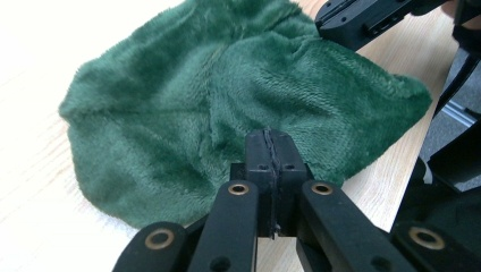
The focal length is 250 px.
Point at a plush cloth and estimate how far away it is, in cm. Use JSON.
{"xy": [226, 70], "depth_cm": 13.3}
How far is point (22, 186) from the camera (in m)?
0.139
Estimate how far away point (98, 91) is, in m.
0.117
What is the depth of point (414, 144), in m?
0.194
